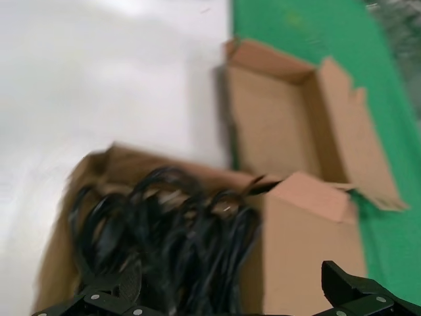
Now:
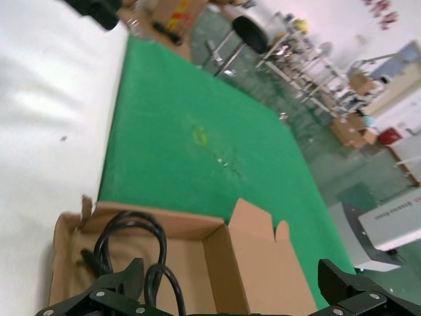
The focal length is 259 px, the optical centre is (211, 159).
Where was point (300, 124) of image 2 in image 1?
[392, 36]
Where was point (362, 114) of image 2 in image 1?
out of view
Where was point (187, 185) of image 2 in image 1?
[285, 51]
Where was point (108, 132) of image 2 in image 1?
[230, 9]
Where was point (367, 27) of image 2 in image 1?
out of view
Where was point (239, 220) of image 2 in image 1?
[326, 71]
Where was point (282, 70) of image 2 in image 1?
out of view
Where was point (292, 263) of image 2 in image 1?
[365, 118]
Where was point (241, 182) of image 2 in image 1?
[326, 57]
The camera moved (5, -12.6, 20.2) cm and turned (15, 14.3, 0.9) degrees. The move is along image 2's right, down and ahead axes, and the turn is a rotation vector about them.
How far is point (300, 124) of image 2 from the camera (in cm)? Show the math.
In image 1: (392, 36)
Lens distortion: small
With the camera's turn undone = (392, 36) rotated by (-15, -14.3, -0.9) degrees = (298, 119)
Shift in y = 119 - 124 = -5 px, too small to triangulate
Depth by eye ≈ 390.4 cm
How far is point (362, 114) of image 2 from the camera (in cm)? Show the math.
In image 1: out of view, so can't triangulate
Depth by eye ≈ 487.8 cm
